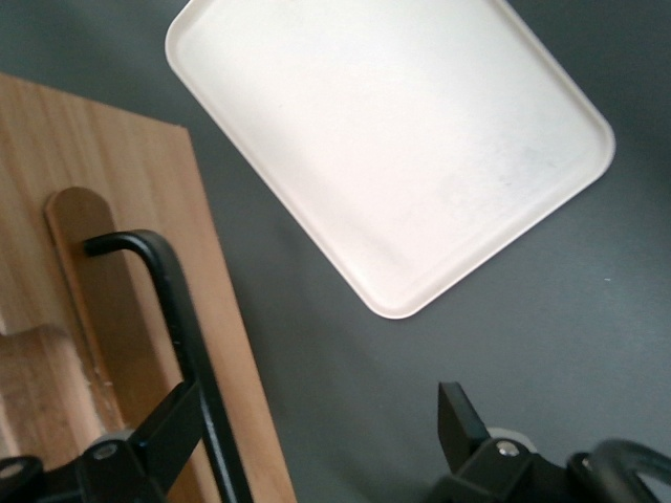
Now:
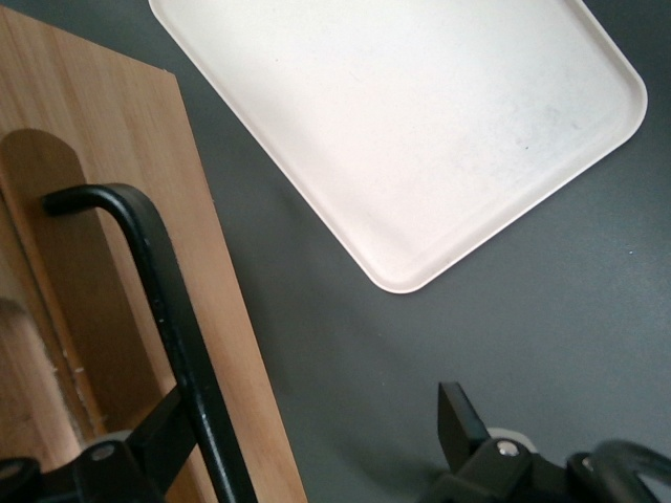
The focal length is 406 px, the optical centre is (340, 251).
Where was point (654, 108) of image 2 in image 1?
[623, 150]
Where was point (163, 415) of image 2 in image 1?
on the gripper
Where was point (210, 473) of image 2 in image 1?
moved
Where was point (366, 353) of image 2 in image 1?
[364, 377]
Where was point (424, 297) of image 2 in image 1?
[418, 322]
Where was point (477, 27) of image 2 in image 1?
[460, 78]
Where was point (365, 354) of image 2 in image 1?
[363, 378]
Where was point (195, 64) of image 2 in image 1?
[205, 109]
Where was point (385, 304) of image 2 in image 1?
[381, 330]
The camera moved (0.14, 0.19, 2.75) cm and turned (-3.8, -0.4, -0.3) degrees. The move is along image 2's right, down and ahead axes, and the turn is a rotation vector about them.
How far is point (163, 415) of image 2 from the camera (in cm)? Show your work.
Same point in image 1: it moves with the camera, so can't triangulate
Depth by eye ~ 11.6 cm
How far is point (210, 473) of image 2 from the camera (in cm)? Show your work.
Same point in image 1: it moved, so can't triangulate
Depth by eye ~ 12.3 cm
